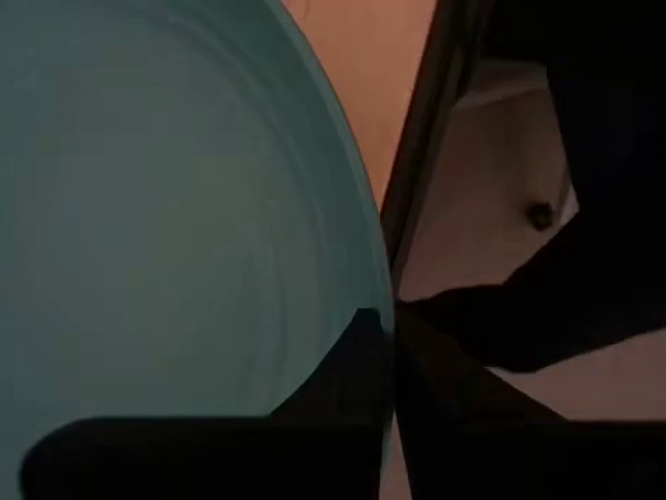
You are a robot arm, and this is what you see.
Could you estimate how much farther point [515, 161] is from the camera than point [181, 107]? Answer: 80.3 cm
Could you estimate how much farther point [169, 267] is from the camera than point [267, 125]? Answer: 2.2 cm
In this picture, how far from the camera is point [156, 47]? Answer: 14.3 cm
